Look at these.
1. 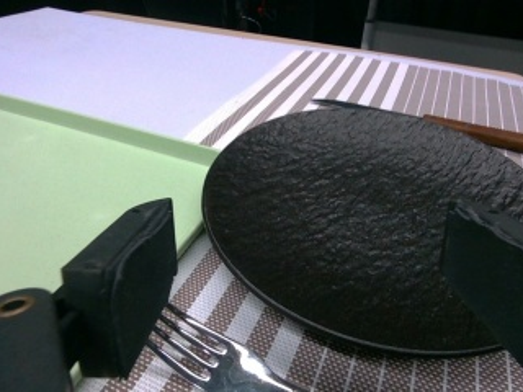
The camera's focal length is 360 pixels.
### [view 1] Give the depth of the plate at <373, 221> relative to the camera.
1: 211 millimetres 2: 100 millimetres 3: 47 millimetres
1

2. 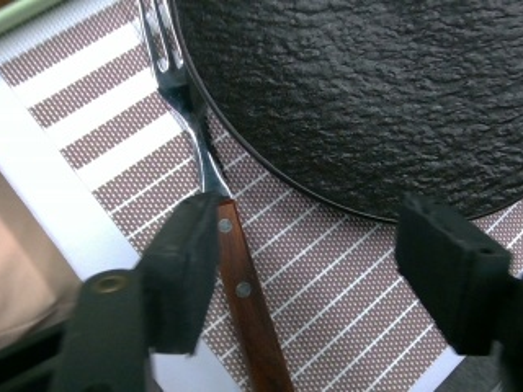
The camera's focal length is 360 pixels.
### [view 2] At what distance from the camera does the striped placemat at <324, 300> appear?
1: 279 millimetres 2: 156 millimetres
2

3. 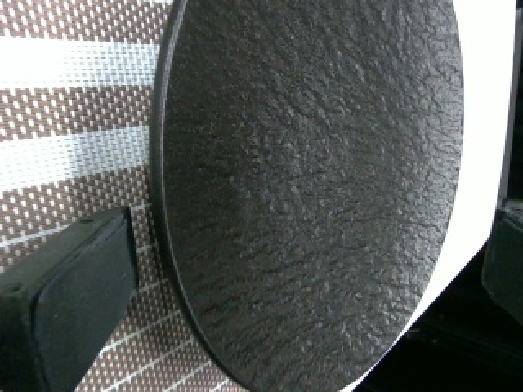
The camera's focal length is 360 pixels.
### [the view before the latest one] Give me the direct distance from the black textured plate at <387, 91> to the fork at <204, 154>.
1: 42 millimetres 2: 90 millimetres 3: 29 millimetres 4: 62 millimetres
2

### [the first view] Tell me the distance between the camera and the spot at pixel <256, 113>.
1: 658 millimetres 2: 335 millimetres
2

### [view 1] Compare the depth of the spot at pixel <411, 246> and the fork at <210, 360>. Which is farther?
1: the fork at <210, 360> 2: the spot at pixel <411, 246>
2

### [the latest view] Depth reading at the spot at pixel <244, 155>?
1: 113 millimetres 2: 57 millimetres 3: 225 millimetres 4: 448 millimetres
1

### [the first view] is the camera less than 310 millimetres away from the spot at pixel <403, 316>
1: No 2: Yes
2

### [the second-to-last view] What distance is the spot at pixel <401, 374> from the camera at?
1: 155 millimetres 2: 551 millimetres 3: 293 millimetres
1

